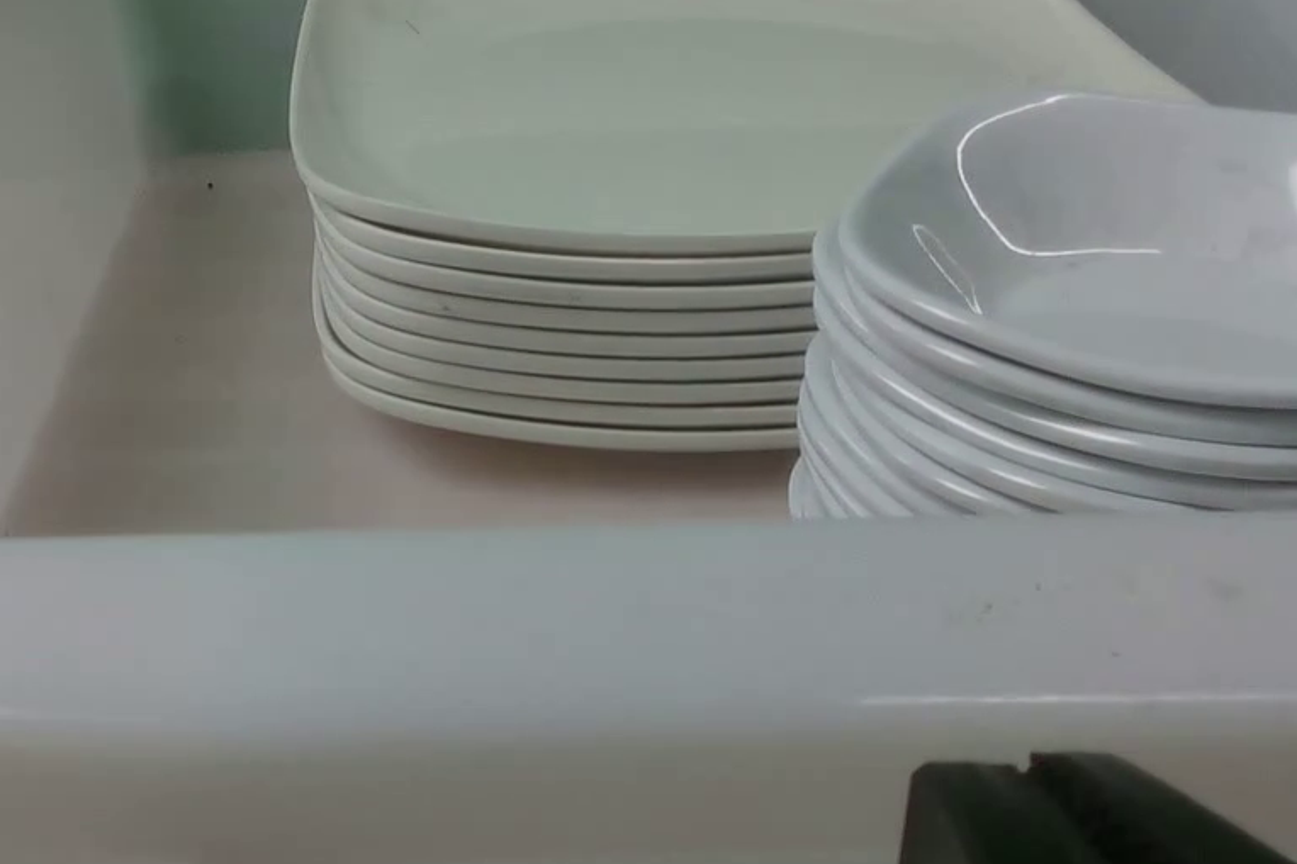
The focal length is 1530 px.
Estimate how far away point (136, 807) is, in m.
0.131
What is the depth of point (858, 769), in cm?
12.0
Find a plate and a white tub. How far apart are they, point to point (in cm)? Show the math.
Plate: at (640, 97), depth ≈ 50.4 cm
White tub: at (202, 788), depth ≈ 12.7 cm
Offset in the image plane ≈ 17.5 cm
Depth offset = 50.4 − 12.7 = 37.7 cm
Straight-line distance = √(offset in the image plane² + depth offset²) = √(17.5² + 37.7²) = 41.6 cm
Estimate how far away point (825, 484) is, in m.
0.291
